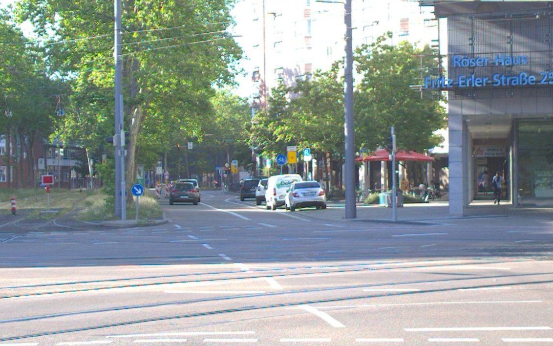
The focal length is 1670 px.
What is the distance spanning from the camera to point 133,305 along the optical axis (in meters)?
20.9

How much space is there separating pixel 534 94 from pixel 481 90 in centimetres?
205

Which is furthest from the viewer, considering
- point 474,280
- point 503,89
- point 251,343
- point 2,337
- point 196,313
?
point 503,89

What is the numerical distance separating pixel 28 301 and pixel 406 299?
15.9 ft

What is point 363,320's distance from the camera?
18.3 meters

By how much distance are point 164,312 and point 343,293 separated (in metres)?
3.62

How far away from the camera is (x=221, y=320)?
18637mm

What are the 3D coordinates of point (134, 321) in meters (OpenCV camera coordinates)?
(-1.60, 1.66, 18.75)

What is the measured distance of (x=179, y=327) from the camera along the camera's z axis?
58.4 ft

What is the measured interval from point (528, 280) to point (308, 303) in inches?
199

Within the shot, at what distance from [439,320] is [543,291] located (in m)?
4.77

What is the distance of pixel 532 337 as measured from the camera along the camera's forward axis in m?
16.3

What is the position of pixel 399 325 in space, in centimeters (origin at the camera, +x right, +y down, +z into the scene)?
(131, 161, 1781)

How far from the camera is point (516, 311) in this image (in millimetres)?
19126

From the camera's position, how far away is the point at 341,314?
61.8 feet

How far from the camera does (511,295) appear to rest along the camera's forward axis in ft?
70.9

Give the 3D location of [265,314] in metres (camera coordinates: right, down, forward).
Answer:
(-0.13, 1.63, 19.28)

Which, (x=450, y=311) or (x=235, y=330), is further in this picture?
(x=450, y=311)

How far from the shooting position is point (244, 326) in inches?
704

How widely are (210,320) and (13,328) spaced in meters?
2.18

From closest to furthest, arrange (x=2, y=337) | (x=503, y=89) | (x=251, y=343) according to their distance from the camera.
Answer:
(x=251, y=343), (x=2, y=337), (x=503, y=89)

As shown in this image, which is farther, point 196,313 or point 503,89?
point 503,89

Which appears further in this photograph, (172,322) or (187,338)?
(172,322)
